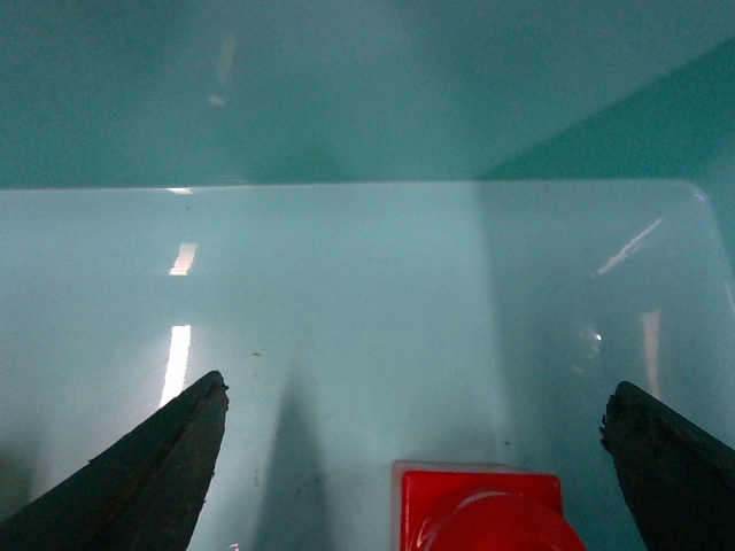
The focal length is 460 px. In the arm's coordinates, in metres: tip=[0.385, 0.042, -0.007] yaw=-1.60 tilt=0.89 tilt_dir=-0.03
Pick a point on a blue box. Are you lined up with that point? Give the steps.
Blue box: pixel (346, 288)
Going straight down, the gripper lands at: (406, 404)
Offset right in the image ≈ -0.017 m
Offset up in the image ≈ 0.033 m
Image right, in the arm's axes = (cos(yaw), sin(yaw)) = (cos(-1.60), sin(-1.60)) = (-0.029, -1.000)
Image up, in the arm's axes = (-sin(yaw), cos(yaw)) = (1.000, -0.029)
Move = offset right × image right + offset up × image up = -0.017 × (-0.029, -1.000) + 0.033 × (1.000, -0.029) = (0.033, 0.016) m
Goal = tip + move = (0.385, 0.042) + (0.033, 0.016) = (0.418, 0.058) m
Length of the move = √(0.033² + 0.016²) = 0.037 m
Lined up (within 0.02 m)? 0.037 ≥ 0.02, so no
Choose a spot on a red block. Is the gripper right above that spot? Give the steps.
Red block: pixel (482, 512)
Going straight down, the gripper lands at: (406, 404)
Offset right in the image ≈ 0.009 m
Offset up in the image ≈ -0.023 m
Image right, in the arm's axes = (cos(yaw), sin(yaw)) = (cos(-1.60), sin(-1.60)) = (-0.029, -1.000)
Image up, in the arm's axes = (-sin(yaw), cos(yaw)) = (1.000, -0.029)
Move = offset right × image right + offset up × image up = 0.009 × (-0.029, -1.000) + (-0.023) × (1.000, -0.029) = (-0.023, -0.008) m
Goal = tip + move = (0.385, 0.042) + (-0.023, -0.008) = (0.362, 0.034) m
Length of the move = √((-0.023)² + (-0.008)²) = 0.024 m
Lined up (within 0.02 m)? 0.024 ≥ 0.02, so no
